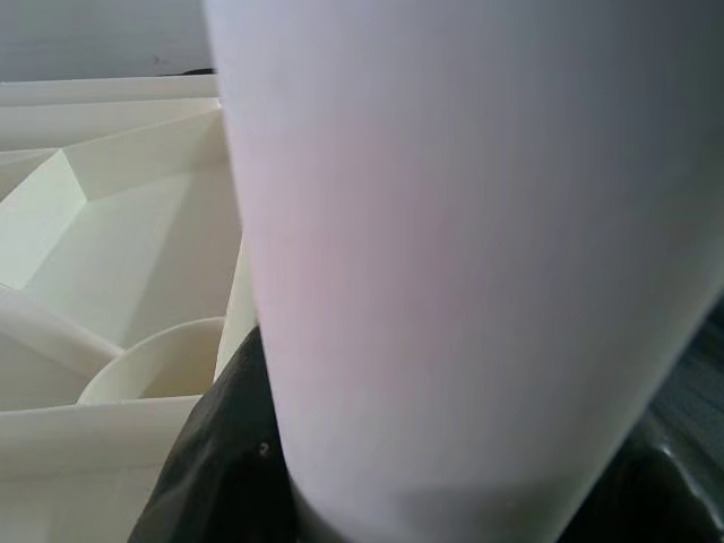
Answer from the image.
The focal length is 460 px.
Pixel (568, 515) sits 6.2 cm from the camera.
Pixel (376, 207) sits 5.0 cm from the camera.
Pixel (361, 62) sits 4.4 cm from the camera.
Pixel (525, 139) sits 4.4 cm from the camera.
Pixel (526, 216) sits 4.7 cm from the camera.
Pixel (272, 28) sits 4.5 cm from the camera.
